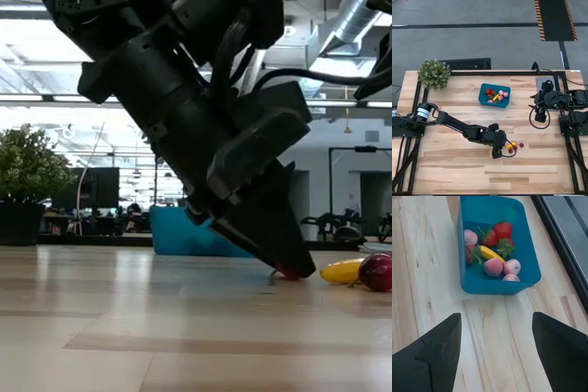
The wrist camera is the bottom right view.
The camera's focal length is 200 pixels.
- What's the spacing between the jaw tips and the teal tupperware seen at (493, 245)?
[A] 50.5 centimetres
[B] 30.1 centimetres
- B
